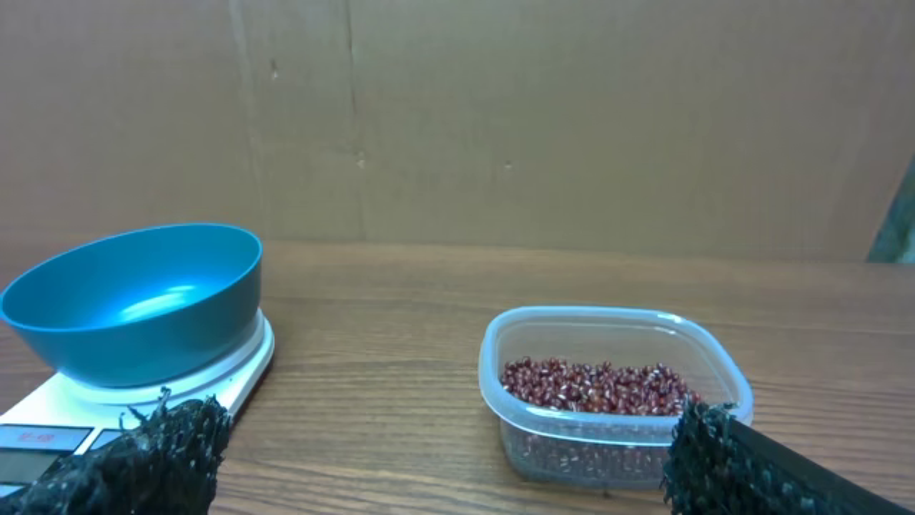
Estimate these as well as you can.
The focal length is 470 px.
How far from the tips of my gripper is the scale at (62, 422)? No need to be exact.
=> 353 mm
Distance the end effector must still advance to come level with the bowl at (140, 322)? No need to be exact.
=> 169 mm
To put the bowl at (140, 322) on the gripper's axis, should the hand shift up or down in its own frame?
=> Down
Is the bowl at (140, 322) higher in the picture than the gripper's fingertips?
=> Yes
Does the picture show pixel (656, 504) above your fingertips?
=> No
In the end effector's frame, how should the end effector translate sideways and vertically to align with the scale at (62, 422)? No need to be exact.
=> 267 mm left; 162 mm down
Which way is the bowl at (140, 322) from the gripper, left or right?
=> Left
